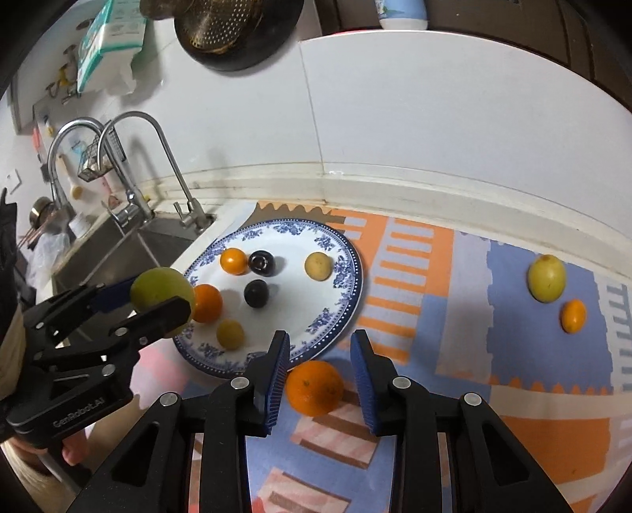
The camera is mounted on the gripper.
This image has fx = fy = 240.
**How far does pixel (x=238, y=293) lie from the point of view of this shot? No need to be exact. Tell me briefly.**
Pixel (x=238, y=293) sits 0.26 m from the camera.

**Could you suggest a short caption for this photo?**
Robot gripper reaching toward kitchen fruit

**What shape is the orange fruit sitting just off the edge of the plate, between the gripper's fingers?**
Round

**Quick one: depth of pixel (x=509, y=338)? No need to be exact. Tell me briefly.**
The camera sees pixel (x=509, y=338) at a depth of 0.17 m.

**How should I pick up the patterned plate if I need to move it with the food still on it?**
Hold it level with both hands so the round items don't roll off.

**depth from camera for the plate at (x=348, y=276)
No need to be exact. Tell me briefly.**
Measured from the camera, the plate at (x=348, y=276) is 0.24 m away.

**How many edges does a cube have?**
Twelve edges

